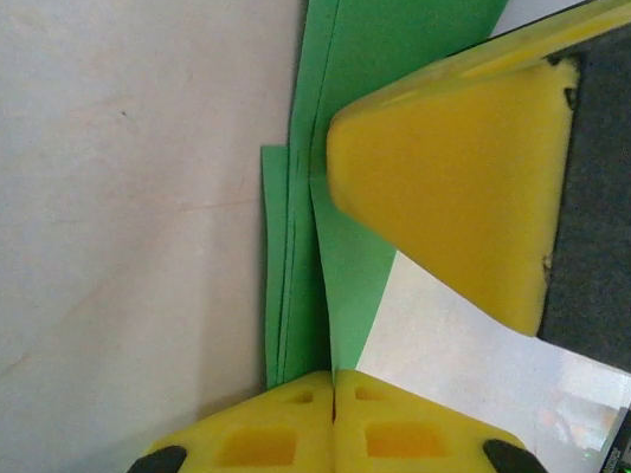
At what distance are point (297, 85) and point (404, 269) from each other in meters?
0.055

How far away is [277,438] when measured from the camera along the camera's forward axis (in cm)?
7.2

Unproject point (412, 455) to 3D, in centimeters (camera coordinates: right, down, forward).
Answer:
(1.5, 3.4, 7.3)

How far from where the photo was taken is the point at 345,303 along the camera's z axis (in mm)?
96

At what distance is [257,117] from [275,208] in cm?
1.5

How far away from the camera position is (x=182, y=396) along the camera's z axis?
7.4 centimetres

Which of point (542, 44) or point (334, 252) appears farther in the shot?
point (334, 252)

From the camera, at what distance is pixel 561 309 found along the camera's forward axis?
0.058 meters

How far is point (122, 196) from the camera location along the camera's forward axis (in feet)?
0.202

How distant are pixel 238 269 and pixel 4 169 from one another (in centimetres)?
3.6

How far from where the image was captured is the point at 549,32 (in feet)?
0.206

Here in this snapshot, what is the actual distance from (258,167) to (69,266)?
0.032m

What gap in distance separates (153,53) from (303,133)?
0.093ft

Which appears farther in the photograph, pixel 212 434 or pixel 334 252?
pixel 334 252

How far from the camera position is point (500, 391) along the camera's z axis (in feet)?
0.580

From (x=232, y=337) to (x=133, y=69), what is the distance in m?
0.044

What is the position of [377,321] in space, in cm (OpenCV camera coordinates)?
(1.4, 2.0, 10.9)

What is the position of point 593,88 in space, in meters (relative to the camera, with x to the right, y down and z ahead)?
(0.030, -0.016, 0.049)

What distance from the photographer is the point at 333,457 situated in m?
0.061

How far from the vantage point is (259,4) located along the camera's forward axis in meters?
0.072

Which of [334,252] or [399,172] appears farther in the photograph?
[334,252]
